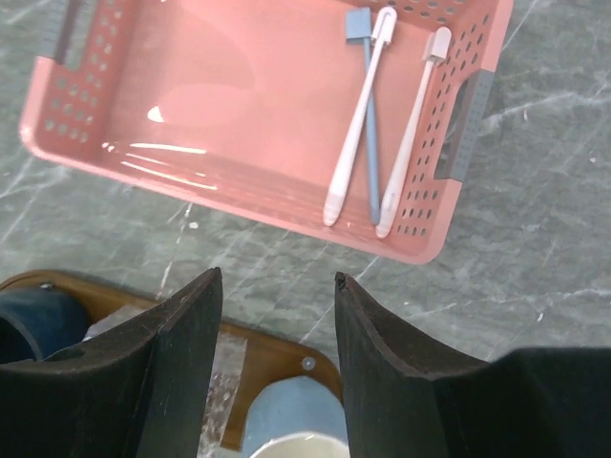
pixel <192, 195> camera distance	27.6 cm.
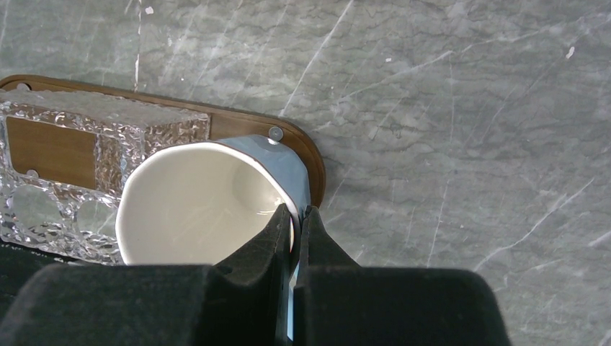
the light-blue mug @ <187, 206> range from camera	16.8 cm.
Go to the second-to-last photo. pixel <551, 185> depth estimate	38.7 cm.
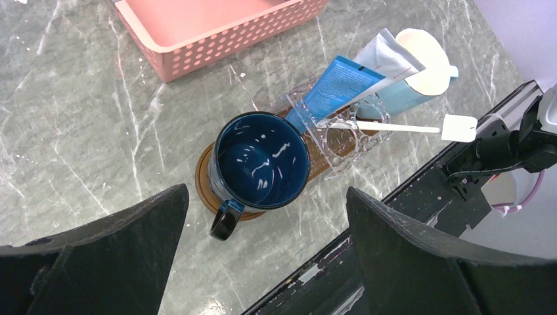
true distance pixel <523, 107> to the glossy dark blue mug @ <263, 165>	61.4 cm.
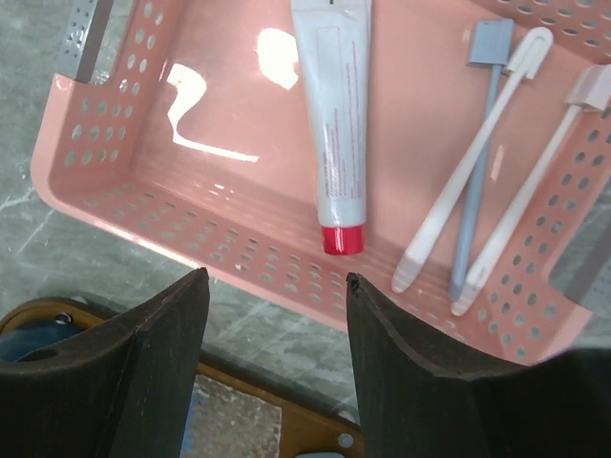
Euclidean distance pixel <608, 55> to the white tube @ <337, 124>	16.6 cm.
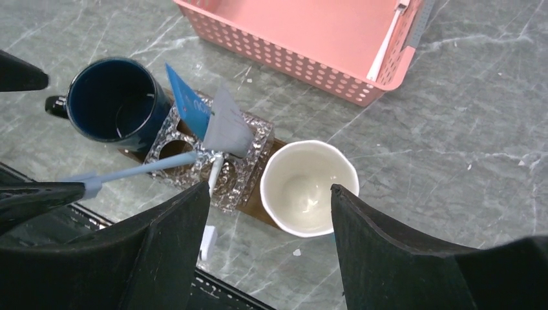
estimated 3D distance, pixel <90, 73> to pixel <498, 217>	52.3 cm.
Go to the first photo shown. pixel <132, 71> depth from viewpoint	34.5 cm.
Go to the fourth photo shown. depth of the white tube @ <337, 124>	25.3 cm.
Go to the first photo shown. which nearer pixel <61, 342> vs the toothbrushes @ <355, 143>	Pixel <61, 342>.
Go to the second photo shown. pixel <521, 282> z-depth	27.1 cm.
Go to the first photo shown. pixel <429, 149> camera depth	33.6 cm.
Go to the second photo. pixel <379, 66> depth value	24.6 cm.
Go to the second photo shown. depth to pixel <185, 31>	26.0 cm.
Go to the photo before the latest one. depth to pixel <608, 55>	25.0 cm.
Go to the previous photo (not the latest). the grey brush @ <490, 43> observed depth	25.0 cm.
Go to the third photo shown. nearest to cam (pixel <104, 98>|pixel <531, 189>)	Pixel <104, 98>.
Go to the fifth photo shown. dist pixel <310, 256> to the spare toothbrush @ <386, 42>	32.1 cm.
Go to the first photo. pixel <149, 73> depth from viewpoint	34.7 cm.
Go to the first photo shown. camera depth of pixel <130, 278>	35.6 cm.
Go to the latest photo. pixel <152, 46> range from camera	41.0 cm.
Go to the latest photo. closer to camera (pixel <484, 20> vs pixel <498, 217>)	Pixel <498, 217>.
